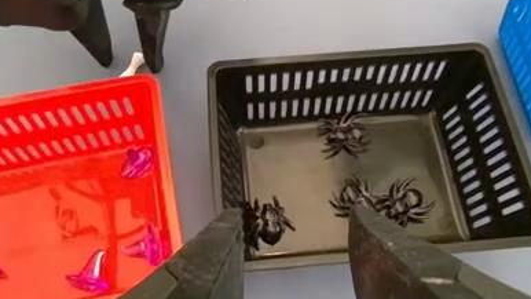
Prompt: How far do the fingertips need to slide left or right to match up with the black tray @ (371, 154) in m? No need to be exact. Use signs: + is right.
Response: +0.06

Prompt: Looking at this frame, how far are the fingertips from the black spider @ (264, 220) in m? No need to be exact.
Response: 0.15

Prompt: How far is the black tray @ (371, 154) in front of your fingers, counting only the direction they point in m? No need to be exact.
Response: 0.16

